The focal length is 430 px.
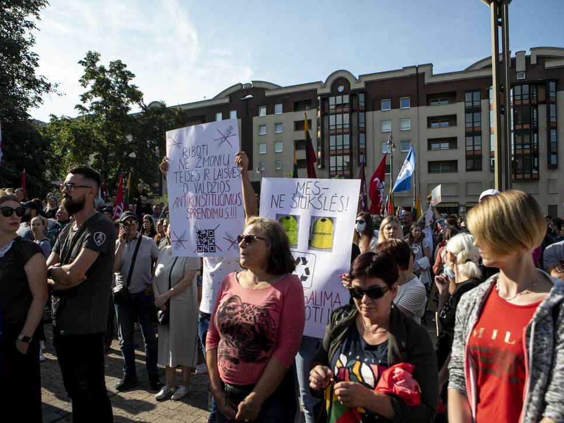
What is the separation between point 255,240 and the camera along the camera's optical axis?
2871mm

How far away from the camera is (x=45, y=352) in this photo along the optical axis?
6644 mm

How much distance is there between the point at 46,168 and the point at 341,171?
35.2 m

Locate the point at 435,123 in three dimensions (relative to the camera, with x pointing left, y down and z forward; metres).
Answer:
(-18.66, -10.72, 52.47)

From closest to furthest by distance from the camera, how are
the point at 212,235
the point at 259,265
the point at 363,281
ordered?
the point at 363,281 < the point at 259,265 < the point at 212,235

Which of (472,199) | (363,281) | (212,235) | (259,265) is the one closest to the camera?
(363,281)

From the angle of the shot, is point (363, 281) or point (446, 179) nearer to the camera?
point (363, 281)

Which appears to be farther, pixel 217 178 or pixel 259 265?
pixel 217 178

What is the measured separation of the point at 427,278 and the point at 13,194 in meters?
6.85

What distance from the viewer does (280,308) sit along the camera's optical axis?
274 centimetres

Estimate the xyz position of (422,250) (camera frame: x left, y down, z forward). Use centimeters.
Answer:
(-275, 77, 845)

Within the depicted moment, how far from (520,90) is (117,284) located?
53.9 meters

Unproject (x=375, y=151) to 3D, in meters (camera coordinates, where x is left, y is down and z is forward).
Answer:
(-11.53, -7.46, 53.21)

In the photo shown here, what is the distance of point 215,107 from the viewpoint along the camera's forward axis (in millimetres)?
59880

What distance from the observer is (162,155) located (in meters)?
40.4

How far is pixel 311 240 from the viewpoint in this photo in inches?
142

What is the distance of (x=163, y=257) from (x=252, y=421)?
2994 mm

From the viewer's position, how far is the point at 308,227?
3.65 metres

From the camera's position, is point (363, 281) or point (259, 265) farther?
point (259, 265)

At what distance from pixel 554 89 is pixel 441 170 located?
47.5ft

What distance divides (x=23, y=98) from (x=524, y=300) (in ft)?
93.0

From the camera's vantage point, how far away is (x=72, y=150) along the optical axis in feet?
112

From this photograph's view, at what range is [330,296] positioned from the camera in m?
3.41
